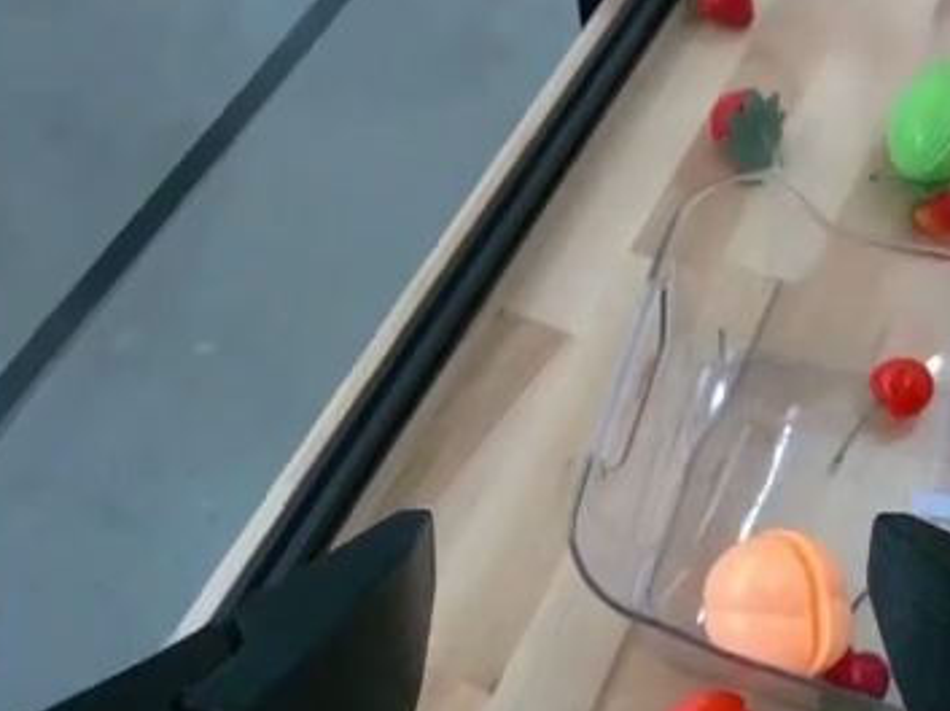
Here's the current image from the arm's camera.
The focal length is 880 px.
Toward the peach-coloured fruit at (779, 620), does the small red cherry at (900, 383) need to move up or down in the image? Down.
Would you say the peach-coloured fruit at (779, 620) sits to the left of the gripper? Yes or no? No.
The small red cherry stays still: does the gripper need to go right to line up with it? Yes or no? Yes.
